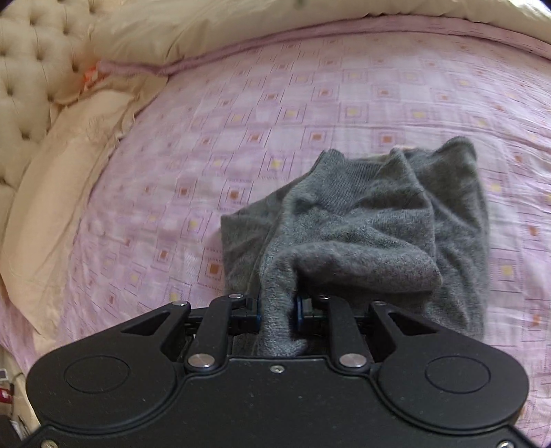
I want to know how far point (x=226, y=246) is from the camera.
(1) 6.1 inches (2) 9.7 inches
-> 2
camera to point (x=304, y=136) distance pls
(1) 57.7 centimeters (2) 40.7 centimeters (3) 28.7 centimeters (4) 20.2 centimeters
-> 3
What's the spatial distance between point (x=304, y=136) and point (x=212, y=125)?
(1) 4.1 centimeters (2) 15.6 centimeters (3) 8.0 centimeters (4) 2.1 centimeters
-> 2
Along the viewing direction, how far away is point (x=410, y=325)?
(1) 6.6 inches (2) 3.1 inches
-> 2
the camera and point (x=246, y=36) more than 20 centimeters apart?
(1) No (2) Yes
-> 2
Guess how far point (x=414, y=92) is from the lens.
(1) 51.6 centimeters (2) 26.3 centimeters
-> 2
